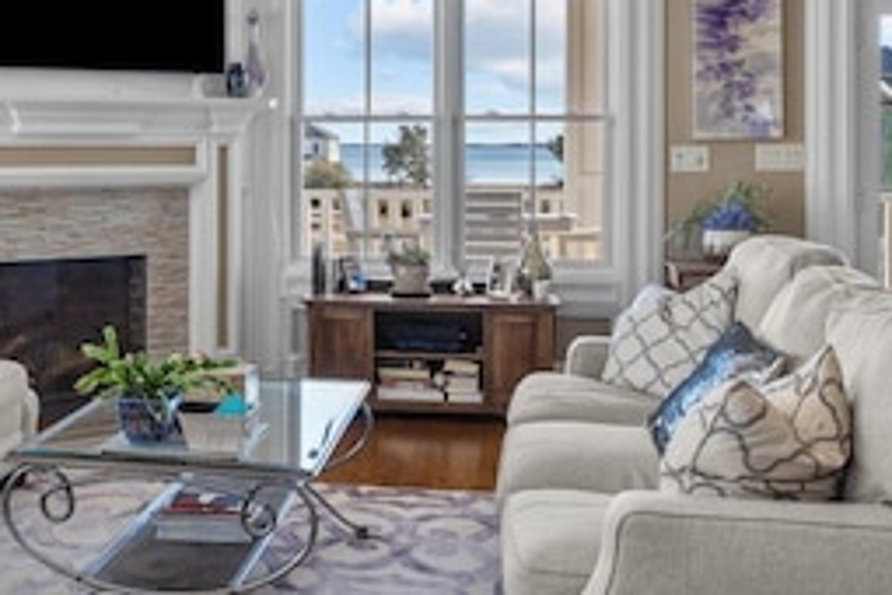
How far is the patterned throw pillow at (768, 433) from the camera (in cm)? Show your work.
Edges: (662, 446), (853, 445)
Physical size ≈ 35.7 cm
Size in pixels = √((853 − 662)² + (446 − 445)²) = 191 px
Focal length ≈ 1370 px
Depth = focal length × physical size ÷ size in pixels = 1370 × 35.7 ÷ 191 = 256.1 cm
